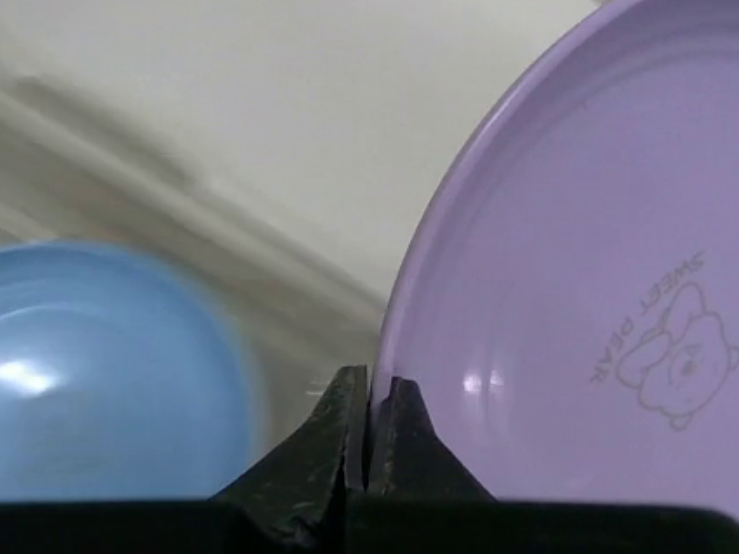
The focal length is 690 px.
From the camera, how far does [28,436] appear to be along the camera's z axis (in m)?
0.36

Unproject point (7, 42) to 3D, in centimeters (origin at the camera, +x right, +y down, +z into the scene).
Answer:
(-21.5, -13.9, 42.4)

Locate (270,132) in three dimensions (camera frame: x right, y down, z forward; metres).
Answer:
(-0.066, -0.097, 0.471)

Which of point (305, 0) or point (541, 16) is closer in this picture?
point (305, 0)

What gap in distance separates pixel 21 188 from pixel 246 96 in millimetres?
151

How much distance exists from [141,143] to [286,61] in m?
0.12

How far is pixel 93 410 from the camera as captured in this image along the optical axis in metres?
0.38

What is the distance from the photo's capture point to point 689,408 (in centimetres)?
18.2

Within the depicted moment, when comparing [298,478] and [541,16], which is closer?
[298,478]

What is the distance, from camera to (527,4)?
0.58 meters

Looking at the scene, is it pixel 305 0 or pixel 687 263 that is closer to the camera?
pixel 687 263

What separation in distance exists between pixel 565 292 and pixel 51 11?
40.3 cm

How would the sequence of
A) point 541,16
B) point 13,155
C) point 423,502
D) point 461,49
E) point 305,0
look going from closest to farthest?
point 423,502, point 13,155, point 305,0, point 461,49, point 541,16

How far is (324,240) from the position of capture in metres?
0.47

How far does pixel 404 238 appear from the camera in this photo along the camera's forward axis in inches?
19.31

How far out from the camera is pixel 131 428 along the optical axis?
1.245 feet

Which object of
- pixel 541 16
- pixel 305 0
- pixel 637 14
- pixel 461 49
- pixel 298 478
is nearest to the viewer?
pixel 298 478

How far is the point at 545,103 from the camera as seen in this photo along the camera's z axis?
14.1 cm

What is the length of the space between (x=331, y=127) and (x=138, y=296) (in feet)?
0.61

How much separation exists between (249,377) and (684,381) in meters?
0.30

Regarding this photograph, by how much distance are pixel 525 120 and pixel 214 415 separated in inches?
11.61

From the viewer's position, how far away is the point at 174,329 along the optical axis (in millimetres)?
389

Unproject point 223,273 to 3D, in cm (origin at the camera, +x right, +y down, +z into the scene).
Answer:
(-9.2, -0.2, 44.0)
